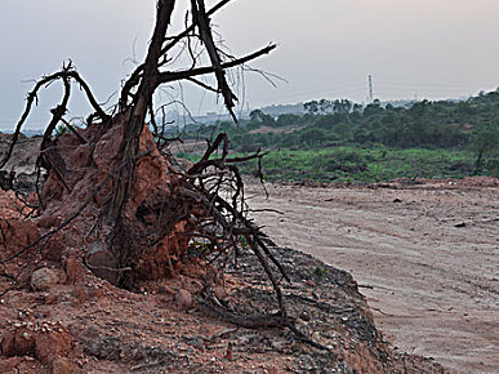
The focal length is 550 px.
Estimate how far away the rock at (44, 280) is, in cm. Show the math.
Opposite edges: (29, 279), (59, 279)
Actual span ≈ 15.2 cm
Apparent span = 59 - 29 = 30 px
Depth = focal length * actual span / apparent span = 550 * 15.2 / 30 = 278.7 cm
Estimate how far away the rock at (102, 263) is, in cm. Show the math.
Opposite edges: (90, 246), (117, 283)
Actual span ≈ 25.9 cm
Apparent span = sqrt((117 - 90)^2 + (283 - 246)^2) = 46 px
Depth = focal length * actual span / apparent span = 550 * 25.9 / 46 = 309.7 cm
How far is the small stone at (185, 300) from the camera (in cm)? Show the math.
Opposite edges: (184, 288), (184, 310)
Actual span ≈ 12.3 cm
Apparent span = 310 - 288 = 22 px
Depth = focal length * actual span / apparent span = 550 * 12.3 / 22 = 307.5 cm
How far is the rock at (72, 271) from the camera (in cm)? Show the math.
Opposite edges: (72, 254), (72, 284)
Actual span ≈ 15.7 cm
Apparent span = 284 - 254 = 30 px
Depth = focal length * actual span / apparent span = 550 * 15.7 / 30 = 287.8 cm
